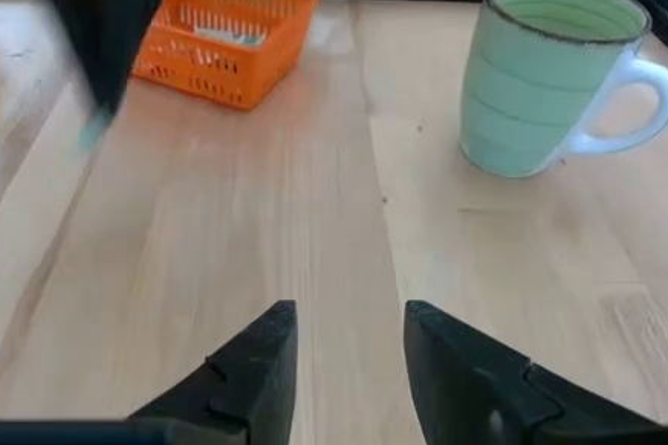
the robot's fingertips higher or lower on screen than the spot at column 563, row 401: higher
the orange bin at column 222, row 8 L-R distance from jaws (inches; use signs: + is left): 3.1
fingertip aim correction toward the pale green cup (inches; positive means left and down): -5.1, -2.1
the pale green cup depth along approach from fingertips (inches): 6.7
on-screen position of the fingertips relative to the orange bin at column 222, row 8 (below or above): below
